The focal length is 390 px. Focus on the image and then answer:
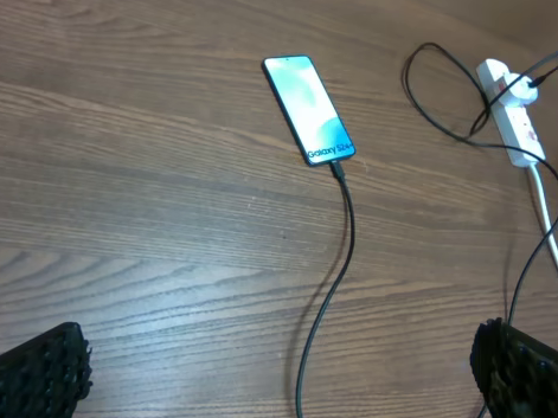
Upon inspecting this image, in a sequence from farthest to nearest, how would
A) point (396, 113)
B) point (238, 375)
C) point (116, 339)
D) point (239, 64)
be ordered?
point (396, 113), point (239, 64), point (238, 375), point (116, 339)

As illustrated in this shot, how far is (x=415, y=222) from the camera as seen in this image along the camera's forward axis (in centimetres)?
50.4

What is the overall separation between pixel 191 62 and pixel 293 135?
0.15 meters

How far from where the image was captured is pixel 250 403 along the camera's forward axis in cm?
34.3

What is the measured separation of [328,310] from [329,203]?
0.13 metres

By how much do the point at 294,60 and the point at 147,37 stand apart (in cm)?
18.7

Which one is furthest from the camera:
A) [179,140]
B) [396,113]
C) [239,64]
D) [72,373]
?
[396,113]

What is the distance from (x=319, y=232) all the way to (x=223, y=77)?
219mm

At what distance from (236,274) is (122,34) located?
0.30m

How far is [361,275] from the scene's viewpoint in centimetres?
44.1

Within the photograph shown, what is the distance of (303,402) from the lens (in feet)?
1.19

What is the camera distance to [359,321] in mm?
417

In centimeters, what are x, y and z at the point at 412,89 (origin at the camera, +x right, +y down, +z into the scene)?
(21.0, -18.8, 60.6)

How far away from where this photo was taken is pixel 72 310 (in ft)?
1.02

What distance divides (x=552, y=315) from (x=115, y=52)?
0.66m

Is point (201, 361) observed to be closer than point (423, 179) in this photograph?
Yes

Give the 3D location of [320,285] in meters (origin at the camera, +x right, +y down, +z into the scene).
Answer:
(0.044, 0.082, 0.414)

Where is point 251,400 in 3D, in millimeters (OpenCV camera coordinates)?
(-25, 172, 344)

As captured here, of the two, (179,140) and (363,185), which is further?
(363,185)

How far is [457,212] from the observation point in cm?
54.3

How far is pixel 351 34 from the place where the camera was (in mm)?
595

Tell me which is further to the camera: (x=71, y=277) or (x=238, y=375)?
(x=238, y=375)

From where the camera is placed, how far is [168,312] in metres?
0.34
